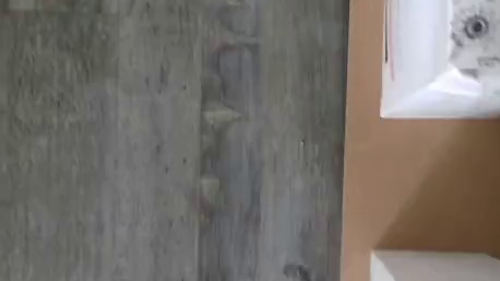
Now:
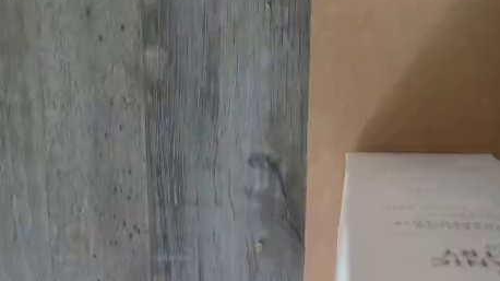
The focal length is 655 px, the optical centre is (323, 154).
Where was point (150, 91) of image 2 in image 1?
[203, 212]
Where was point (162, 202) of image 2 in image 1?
out of view
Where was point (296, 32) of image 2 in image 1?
[324, 164]
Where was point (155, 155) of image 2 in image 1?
[205, 267]
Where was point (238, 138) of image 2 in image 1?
[275, 251]
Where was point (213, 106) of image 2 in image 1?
[255, 224]
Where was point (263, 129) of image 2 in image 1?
[296, 243]
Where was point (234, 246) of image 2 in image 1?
out of view
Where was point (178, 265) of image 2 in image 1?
out of view
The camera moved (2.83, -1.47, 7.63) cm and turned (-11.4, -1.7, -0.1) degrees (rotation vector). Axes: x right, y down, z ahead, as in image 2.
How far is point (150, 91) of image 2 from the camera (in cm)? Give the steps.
In image 1: (203, 212)
Lens distortion: small
Without the rotation = (203, 212) rotated by (11.4, 1.7, 0.1) degrees = (223, 81)
Shift in x = 223 - 150 = 73 px
Pixels from centre = 223 - 323 = -100 px
Depth = (focal length × move right - pixels from centre × move ahead) / shift = (655 × 2.83 - (-100) × 7.63) / 73 = (1853.65 - (-763)) / 73 = 2616.65 / 73 = 35.8 cm
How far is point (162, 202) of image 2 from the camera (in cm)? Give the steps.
In image 1: out of view, so can't triangulate
Depth by eye ≈ 37.5 cm
